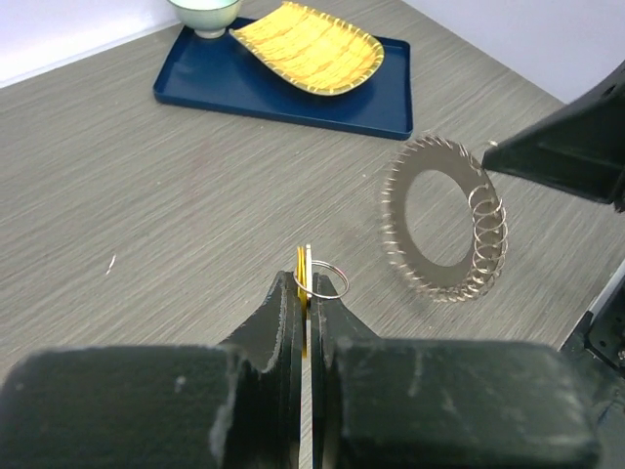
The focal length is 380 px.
Prompt: What's the camera depth reading for pixel 461,372? (Unit: millimeters)
Response: 33 millimetres

Prompt: Tell me the distance between the camera and pixel 149,220. (Unit: millimeters)
Response: 423 millimetres

Prompt: From the camera, how far is pixel 201,41? (Unit: millimeters)
Response: 592 millimetres

Prompt: Identify the one closer to the camera: pixel 426,107 or pixel 326,172.
Response: pixel 326,172

Prompt: What distance separates pixel 547,271 from the camera? (Unit: millimeters)
Response: 441 millimetres

Prompt: Estimate the distance that separates pixel 326,172 and pixel 201,41. (Unit: millimeters)
Response: 312 millimetres

Prompt: Pixel 320,96 is less than 1000 millimetres from camera, true? Answer yes or no.
Response: yes

Prompt: Give an estimate of the distance between pixel 461,372 and pixel 547,271. (Unit: millimeters)
Response: 484 millimetres

